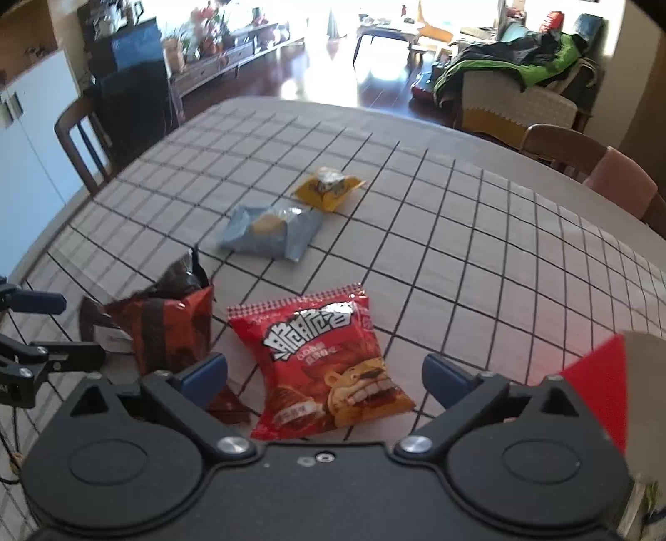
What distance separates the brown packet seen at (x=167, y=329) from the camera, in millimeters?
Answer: It's about 160 mm away.
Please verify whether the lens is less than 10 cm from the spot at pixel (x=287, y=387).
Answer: Nope.
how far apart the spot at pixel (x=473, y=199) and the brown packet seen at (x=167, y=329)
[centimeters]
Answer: Around 31.8 cm.
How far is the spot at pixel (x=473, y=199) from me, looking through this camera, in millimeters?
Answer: 309 mm, roughly.
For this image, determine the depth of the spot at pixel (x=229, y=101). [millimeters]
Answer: I'd estimate 459 mm.
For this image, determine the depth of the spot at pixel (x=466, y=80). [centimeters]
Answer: Depth: 127.6 cm.
